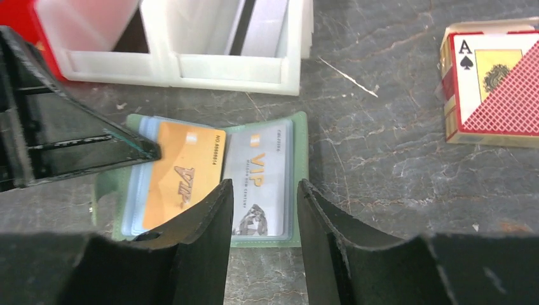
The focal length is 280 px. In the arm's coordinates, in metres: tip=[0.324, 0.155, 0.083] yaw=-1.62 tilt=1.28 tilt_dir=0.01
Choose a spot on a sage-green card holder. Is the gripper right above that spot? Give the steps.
Sage-green card holder: pixel (113, 179)
Going straight down, the gripper lands at: (279, 204)
Error right in the picture ≈ -0.131 m
Error up in the picture ≈ 0.022 m
Picture right, in the arm's axes = (cos(yaw), sin(yaw)) = (cos(-1.62), sin(-1.62)) = (-0.049, -0.999)
Picture up, in the arm's axes = (-sin(yaw), cos(yaw)) = (0.999, -0.049)
Move = error right × picture right + error up × picture up = -0.131 × (-0.049, -0.999) + 0.022 × (0.999, -0.049) = (0.028, 0.130) m
Target = tip + move = (0.324, 0.155) + (0.028, 0.130) = (0.352, 0.285) m
Distance to move = √(0.028² + 0.130²) = 0.133 m
Lined up (within 0.02 m)? 0.133 ≥ 0.02, so no
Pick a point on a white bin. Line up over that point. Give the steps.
White bin: pixel (187, 25)
Going straight down, the gripper lands at: (279, 204)
Error right in the picture ≈ -0.082 m
Error up in the picture ≈ 0.168 m
Picture right, in the arm's axes = (cos(yaw), sin(yaw)) = (cos(-1.62), sin(-1.62)) = (-0.049, -0.999)
Picture up, in the arm's axes = (-sin(yaw), cos(yaw)) = (0.999, -0.049)
Move = error right × picture right + error up × picture up = -0.082 × (-0.049, -0.999) + 0.168 × (0.999, -0.049) = (0.172, 0.074) m
Target = tip + move = (0.324, 0.155) + (0.172, 0.074) = (0.496, 0.229) m
Distance to move = √(0.172² + 0.074²) = 0.187 m
Already lined up (within 0.02 m)? 0.187 ≥ 0.02, so no
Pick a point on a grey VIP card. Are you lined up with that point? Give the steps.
Grey VIP card: pixel (257, 150)
Going straight down, the gripper lands at: (279, 204)
Error right in the picture ≈ -0.018 m
Error up in the picture ≈ 0.044 m
Picture right, in the arm's axes = (cos(yaw), sin(yaw)) = (cos(-1.62), sin(-1.62)) = (-0.049, -0.999)
Picture up, in the arm's axes = (-sin(yaw), cos(yaw)) = (0.999, -0.049)
Move = error right × picture right + error up × picture up = -0.018 × (-0.049, -0.999) + 0.044 × (0.999, -0.049) = (0.045, 0.016) m
Target = tip + move = (0.324, 0.155) + (0.045, 0.016) = (0.369, 0.171) m
Distance to move = √(0.045² + 0.016²) = 0.048 m
Lined up (within 0.02 m)? 0.048 ≥ 0.02, so no
